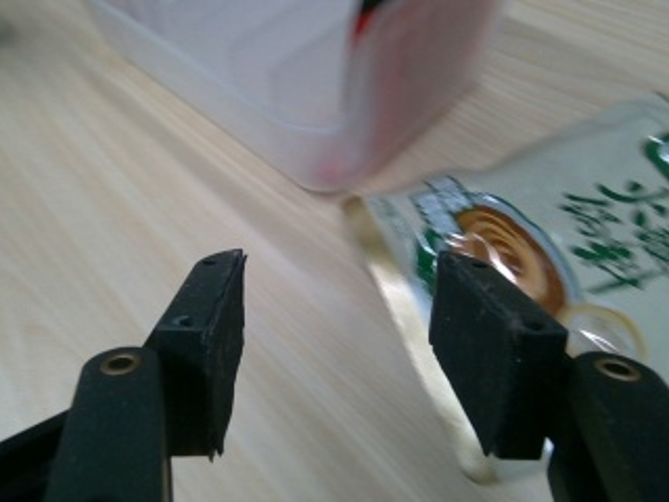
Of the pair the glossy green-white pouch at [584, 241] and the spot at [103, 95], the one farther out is the spot at [103, 95].
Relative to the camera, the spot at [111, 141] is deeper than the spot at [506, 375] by 17.1 centimetres.
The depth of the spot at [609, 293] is 17.8 centimetres.
